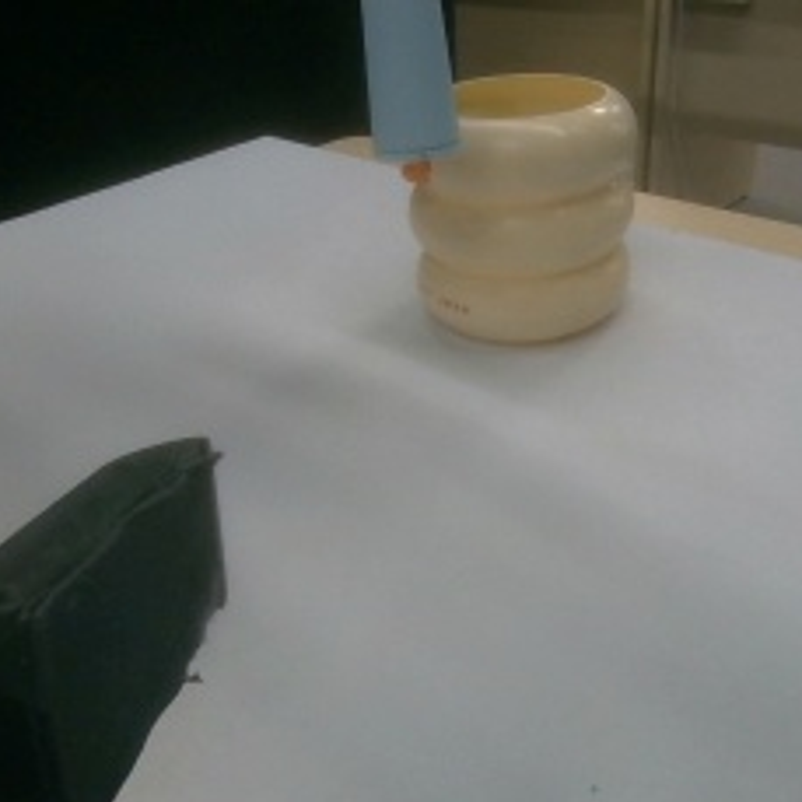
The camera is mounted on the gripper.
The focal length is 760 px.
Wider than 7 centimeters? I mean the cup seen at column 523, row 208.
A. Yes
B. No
A
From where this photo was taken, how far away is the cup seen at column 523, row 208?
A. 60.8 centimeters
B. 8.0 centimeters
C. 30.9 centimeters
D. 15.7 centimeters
C
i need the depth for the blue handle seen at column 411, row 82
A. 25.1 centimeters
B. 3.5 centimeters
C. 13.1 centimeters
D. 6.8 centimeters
A
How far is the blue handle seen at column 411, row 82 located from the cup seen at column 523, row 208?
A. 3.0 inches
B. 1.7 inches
A
